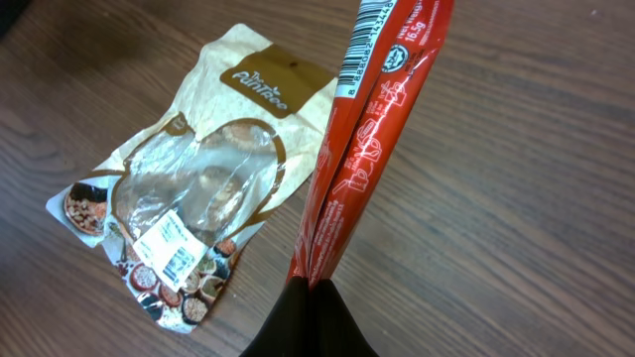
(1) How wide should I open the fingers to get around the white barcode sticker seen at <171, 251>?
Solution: 0.042 metres
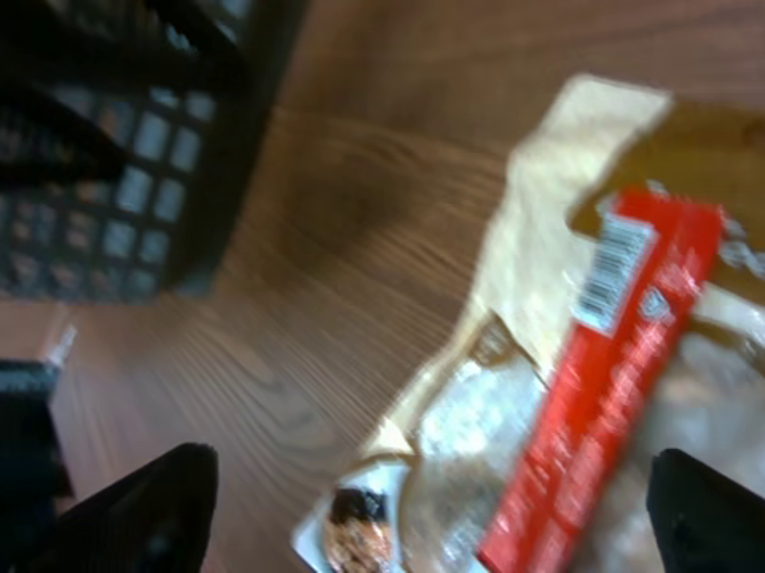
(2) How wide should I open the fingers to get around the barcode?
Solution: 0.012 metres
